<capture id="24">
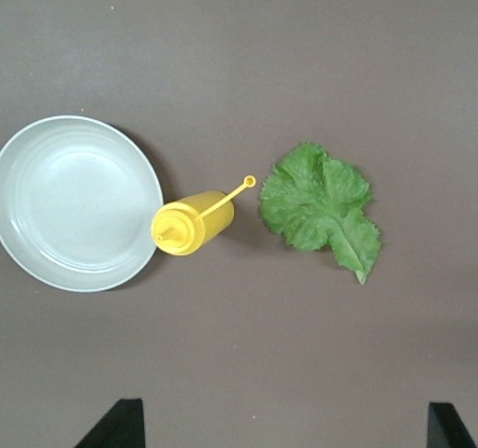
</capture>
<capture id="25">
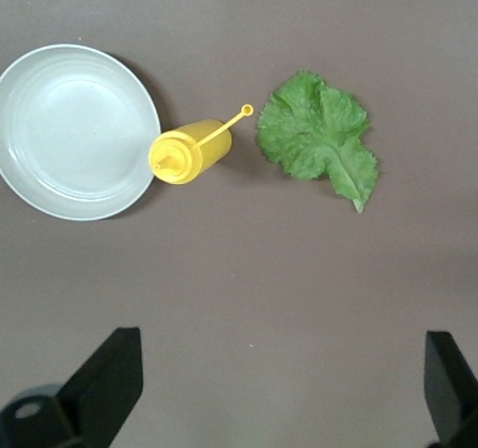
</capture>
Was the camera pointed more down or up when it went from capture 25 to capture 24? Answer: up
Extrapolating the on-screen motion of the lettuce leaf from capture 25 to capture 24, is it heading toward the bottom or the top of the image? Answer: the bottom
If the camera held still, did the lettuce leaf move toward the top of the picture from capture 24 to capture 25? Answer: yes
